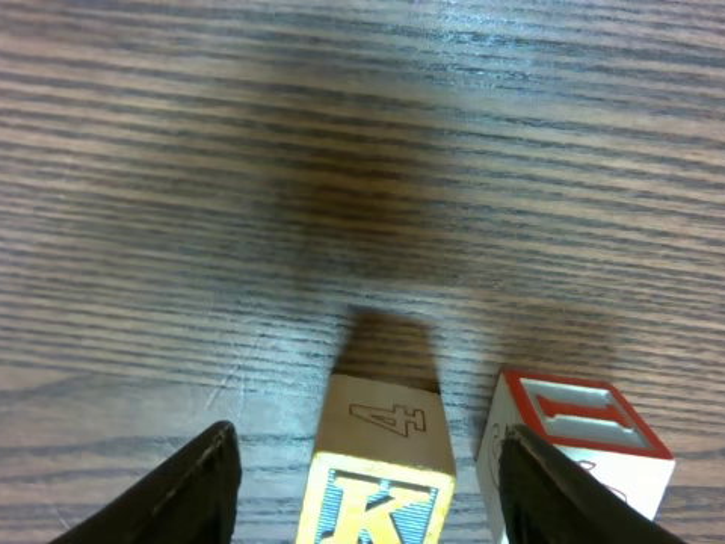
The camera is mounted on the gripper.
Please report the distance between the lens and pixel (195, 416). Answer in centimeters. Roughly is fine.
roughly 13cm
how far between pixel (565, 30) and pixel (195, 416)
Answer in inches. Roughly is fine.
roughly 5in
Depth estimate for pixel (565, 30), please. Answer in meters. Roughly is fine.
roughly 0.10m
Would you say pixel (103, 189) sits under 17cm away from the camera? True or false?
true
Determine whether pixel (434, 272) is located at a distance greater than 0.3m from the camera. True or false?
false
